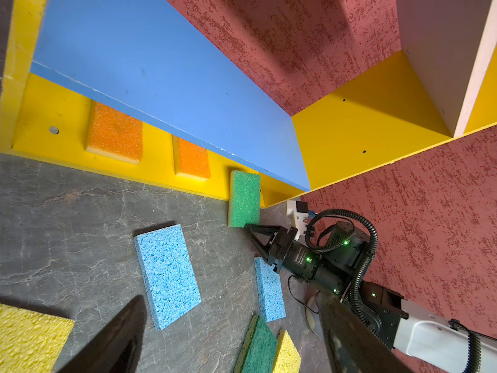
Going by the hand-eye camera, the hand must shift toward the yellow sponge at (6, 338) down.
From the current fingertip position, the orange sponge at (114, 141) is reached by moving 16.1 centimeters to the left, 0.8 centimeters up and 22.5 centimeters forward.
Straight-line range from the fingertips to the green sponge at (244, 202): 36.8 centimeters.
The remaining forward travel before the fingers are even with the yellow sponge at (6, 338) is 4.6 centimeters.
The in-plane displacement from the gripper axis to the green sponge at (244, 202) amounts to 3.0 centimeters to the right and 15.1 centimeters down.
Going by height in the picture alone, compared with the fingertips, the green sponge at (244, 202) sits higher.
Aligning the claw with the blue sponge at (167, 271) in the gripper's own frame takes 9.3 centimeters to the left and 15.5 centimeters down.
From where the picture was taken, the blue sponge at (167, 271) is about 30.7 centimeters away.
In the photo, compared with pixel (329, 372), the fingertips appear higher.
